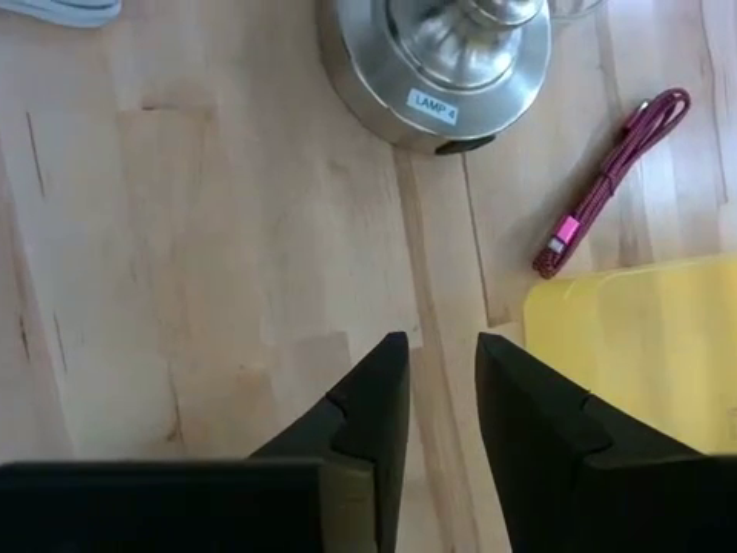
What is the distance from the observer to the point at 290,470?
3.6cm

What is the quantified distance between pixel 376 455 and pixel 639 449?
0.106ft

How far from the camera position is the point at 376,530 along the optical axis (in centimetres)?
5.7

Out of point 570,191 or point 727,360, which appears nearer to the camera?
point 570,191

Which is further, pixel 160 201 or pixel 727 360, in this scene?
pixel 727 360

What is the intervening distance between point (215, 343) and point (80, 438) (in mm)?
68

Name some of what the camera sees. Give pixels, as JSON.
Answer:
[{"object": "magenta cable", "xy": [608, 175]}]

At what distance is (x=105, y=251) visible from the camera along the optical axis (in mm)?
228

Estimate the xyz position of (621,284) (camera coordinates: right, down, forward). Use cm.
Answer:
(17.5, 0.6, 33.5)

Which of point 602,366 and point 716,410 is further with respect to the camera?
point 716,410

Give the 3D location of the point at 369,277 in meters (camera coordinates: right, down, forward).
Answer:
(0.001, 0.000, 0.273)

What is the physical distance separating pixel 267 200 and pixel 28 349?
120 mm

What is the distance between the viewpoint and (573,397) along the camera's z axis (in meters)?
0.07

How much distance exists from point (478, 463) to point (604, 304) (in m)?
0.14

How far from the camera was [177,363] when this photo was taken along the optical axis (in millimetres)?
238

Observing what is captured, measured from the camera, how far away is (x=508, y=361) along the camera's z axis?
9.0cm

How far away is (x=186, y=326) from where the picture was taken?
23.9cm

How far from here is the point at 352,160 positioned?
26.8 centimetres
